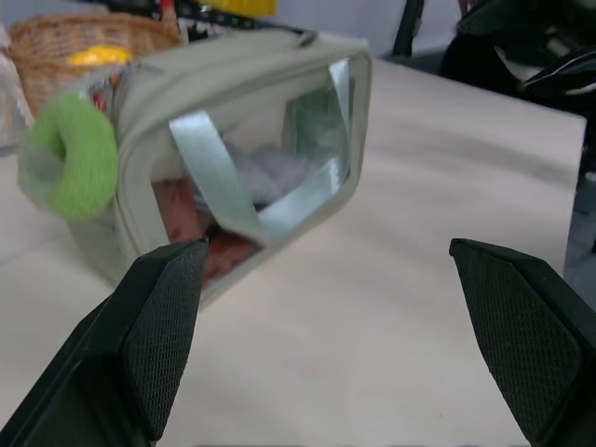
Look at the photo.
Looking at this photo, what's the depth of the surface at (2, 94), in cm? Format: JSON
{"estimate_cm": 35.7}

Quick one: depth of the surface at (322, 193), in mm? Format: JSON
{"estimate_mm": 301}

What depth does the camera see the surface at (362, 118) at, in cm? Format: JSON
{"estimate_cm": 33.7}

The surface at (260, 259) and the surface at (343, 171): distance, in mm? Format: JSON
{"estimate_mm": 104}

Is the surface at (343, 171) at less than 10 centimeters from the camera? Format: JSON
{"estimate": false}

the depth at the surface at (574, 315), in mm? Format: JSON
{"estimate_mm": 63}

